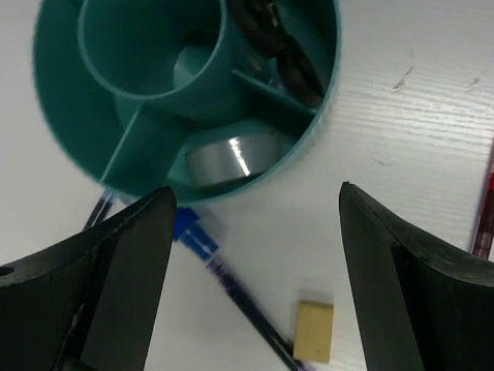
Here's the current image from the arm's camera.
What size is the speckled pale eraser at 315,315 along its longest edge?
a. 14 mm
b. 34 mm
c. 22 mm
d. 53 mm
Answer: b.
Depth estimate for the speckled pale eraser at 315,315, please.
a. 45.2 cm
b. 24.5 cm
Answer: b.
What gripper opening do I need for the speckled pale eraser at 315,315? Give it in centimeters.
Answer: 2.0 cm
